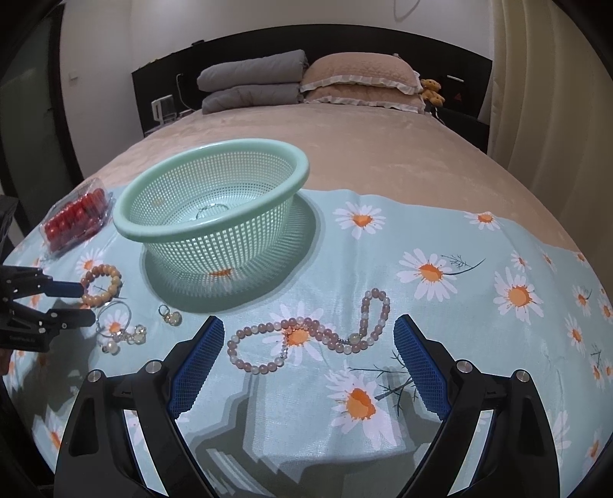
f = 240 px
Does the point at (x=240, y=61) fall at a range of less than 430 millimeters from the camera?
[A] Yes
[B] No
[B]

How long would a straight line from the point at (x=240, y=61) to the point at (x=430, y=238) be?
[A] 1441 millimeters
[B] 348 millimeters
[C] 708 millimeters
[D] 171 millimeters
[A]

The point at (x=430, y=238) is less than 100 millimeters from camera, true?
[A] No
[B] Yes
[A]

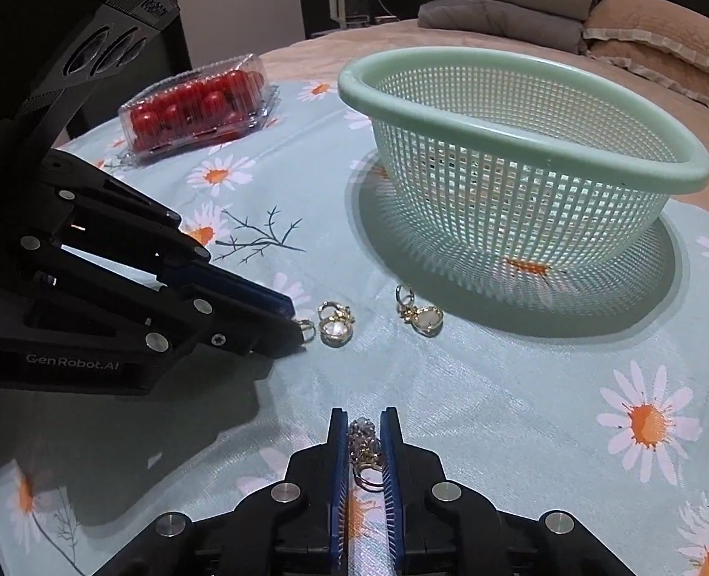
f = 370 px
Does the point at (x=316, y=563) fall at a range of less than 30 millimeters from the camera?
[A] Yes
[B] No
[B]

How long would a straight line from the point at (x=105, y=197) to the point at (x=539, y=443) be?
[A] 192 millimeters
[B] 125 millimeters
[A]

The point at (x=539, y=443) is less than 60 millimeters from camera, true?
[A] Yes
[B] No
[B]

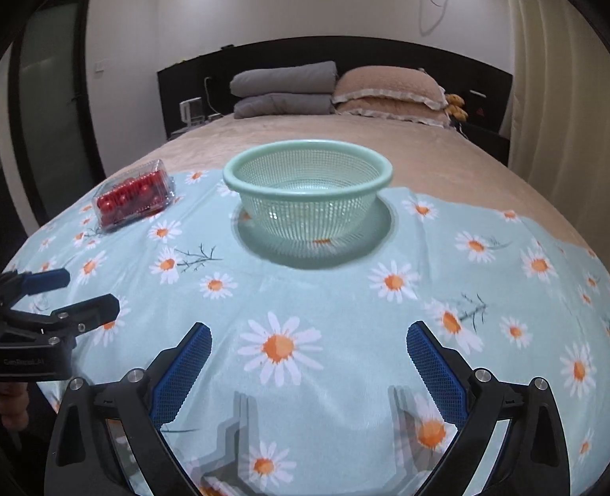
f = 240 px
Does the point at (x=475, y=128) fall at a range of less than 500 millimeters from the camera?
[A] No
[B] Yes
[A]

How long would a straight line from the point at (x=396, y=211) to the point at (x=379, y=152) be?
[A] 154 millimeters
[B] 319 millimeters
[B]

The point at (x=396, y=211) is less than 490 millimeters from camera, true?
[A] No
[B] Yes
[B]

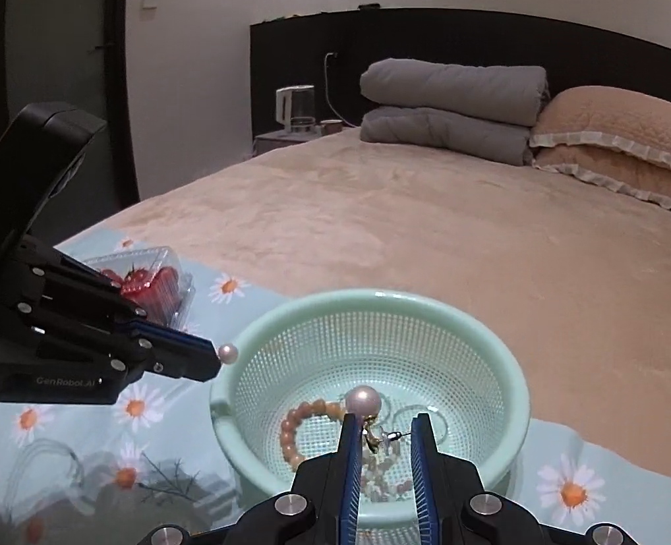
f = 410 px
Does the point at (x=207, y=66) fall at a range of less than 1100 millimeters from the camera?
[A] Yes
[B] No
[B]

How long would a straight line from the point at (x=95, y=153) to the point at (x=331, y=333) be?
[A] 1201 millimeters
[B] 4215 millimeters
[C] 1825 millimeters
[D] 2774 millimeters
[C]

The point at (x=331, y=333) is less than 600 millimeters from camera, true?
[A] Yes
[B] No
[A]

